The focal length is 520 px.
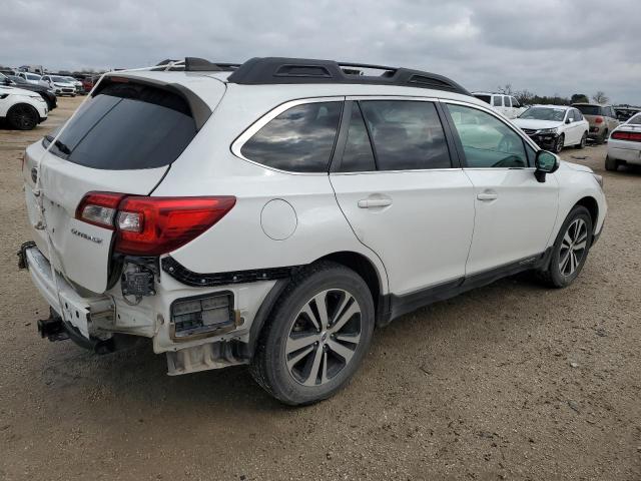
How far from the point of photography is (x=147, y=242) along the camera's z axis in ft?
7.29

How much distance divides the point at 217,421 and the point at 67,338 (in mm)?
910

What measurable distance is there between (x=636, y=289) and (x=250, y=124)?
13.9ft

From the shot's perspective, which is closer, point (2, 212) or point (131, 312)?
point (131, 312)

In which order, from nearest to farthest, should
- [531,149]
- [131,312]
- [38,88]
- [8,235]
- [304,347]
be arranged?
[131,312] → [304,347] → [531,149] → [8,235] → [38,88]

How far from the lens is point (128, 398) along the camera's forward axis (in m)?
3.04

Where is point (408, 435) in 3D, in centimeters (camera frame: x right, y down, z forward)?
(47, 104, 278)

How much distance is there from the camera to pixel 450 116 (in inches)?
140

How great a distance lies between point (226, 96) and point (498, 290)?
3313 millimetres

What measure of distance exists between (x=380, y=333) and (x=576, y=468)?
1.63 meters

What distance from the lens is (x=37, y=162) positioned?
113 inches

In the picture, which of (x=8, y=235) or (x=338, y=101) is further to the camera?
(x=8, y=235)

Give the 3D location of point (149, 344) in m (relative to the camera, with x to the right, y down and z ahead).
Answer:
(-0.84, 0.51, 2.57)

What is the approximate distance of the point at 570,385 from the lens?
10.8 ft

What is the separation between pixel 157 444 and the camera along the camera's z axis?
266 cm

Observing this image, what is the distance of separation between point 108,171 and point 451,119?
88.4 inches

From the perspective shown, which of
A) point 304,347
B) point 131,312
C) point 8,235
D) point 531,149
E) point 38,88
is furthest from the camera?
point 38,88

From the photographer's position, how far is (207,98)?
8.27 feet

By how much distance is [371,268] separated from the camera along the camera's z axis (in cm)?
303

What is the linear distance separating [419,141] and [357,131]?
522mm

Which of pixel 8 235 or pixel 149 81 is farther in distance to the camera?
pixel 8 235

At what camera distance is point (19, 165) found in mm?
10297

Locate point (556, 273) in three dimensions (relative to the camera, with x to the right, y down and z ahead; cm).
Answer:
(212, 29, 470)
